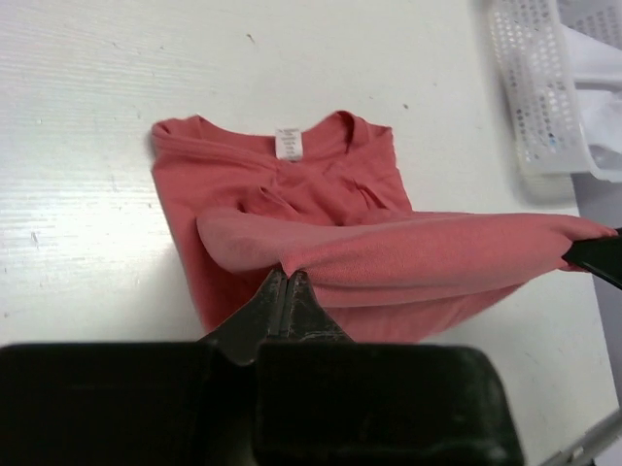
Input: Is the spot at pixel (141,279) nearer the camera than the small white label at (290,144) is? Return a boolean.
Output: True
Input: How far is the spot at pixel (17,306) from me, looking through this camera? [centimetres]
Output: About 24.7 cm
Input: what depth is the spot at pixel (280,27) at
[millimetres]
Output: About 391 mm
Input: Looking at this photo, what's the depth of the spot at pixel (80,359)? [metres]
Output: About 0.034 m
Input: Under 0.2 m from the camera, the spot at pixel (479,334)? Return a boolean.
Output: False
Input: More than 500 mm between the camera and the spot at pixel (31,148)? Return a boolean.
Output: False
